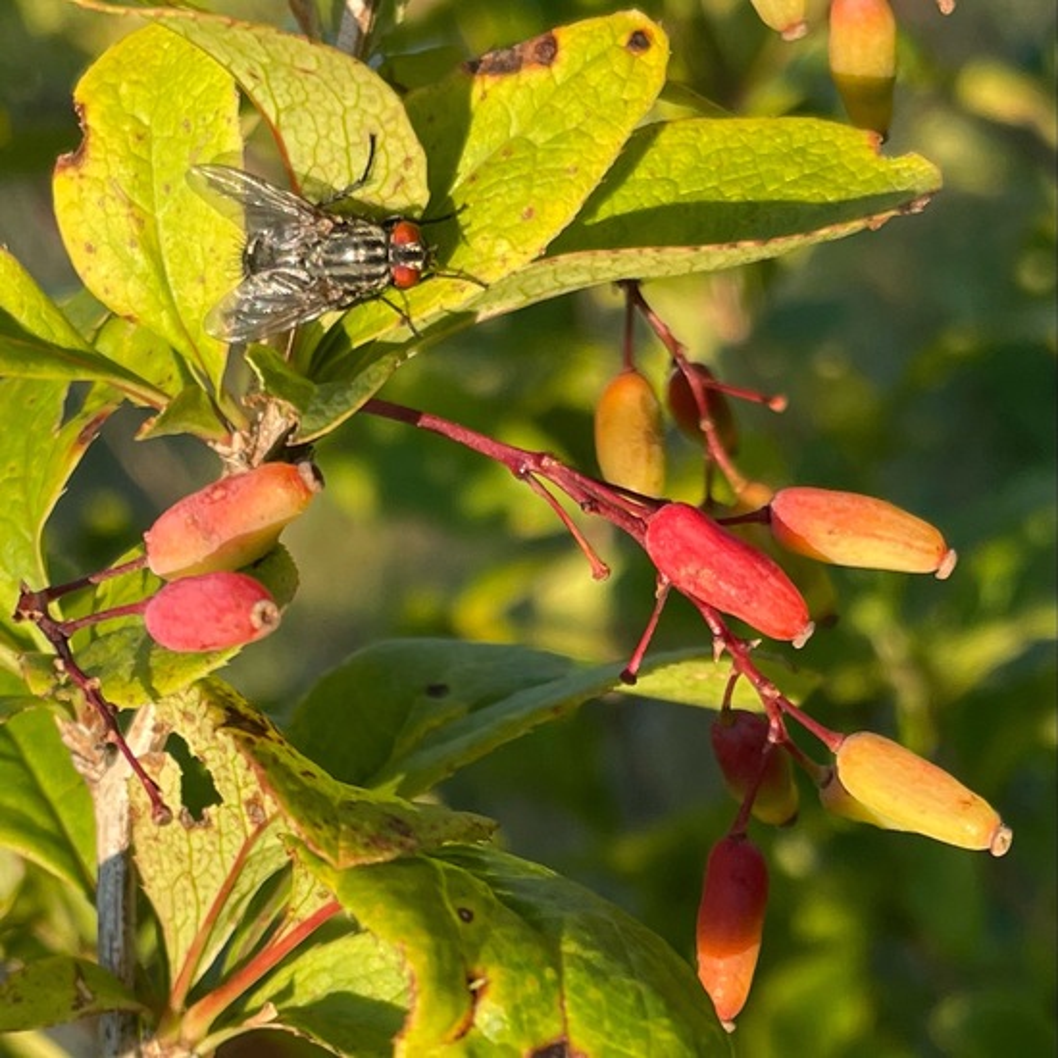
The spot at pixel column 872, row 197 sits 14.6 centimeters from the camera.
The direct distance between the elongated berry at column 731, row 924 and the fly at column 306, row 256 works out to 4.4 centimeters.
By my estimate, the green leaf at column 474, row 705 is 17.1 centimeters from the camera.
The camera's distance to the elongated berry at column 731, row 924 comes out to 15.1 centimeters.
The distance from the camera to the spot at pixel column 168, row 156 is 15.0 centimeters.
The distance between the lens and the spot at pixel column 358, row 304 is 14.9 centimeters.
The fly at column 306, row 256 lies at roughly 14.9 centimeters from the camera.
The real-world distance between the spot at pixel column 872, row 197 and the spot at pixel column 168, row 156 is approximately 3.9 centimeters.
